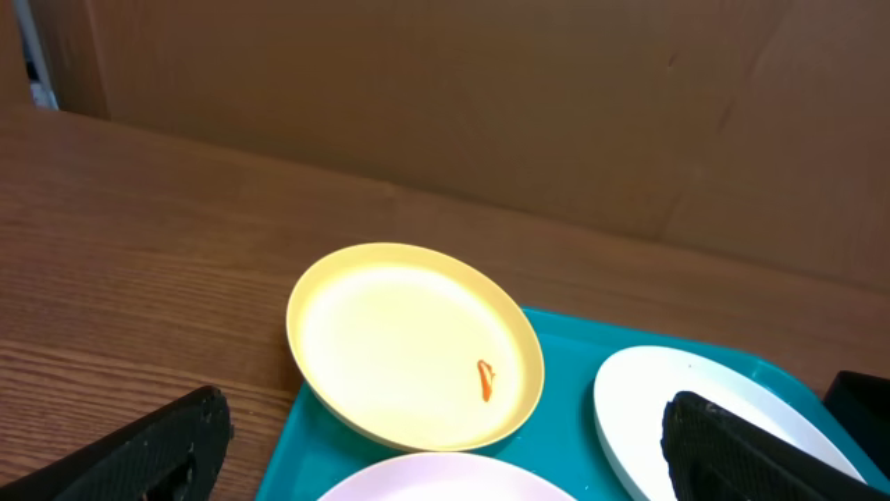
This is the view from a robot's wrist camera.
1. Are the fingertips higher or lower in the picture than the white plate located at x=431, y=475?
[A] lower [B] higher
[B] higher
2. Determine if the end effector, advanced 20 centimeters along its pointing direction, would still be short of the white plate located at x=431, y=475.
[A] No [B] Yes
[A] No
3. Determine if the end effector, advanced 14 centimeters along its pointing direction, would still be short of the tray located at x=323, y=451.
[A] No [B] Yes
[A] No
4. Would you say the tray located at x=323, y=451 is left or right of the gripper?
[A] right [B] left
[B] left
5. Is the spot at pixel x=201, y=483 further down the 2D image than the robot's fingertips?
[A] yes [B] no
[A] yes
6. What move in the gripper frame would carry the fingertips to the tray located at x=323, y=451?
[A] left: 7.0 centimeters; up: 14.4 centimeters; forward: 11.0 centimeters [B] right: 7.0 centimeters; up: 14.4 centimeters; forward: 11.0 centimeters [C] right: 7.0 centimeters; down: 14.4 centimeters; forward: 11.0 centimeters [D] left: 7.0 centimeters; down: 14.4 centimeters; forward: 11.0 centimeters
[D] left: 7.0 centimeters; down: 14.4 centimeters; forward: 11.0 centimeters
